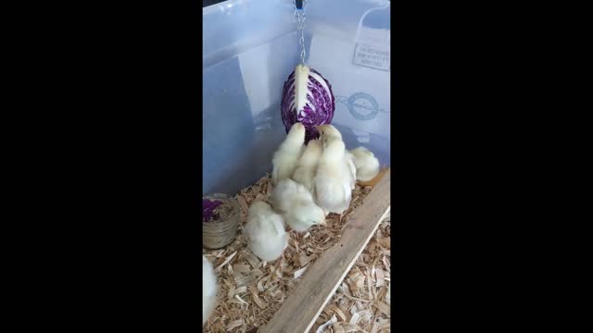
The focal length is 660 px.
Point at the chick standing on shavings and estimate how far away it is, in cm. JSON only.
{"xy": [334, 173], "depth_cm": 112.9}
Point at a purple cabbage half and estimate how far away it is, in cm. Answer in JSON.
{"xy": [307, 101], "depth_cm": 123.0}
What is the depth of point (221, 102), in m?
1.203
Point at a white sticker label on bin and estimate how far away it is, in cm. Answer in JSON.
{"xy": [372, 48], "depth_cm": 127.6}
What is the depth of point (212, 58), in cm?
116.5
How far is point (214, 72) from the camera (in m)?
1.173
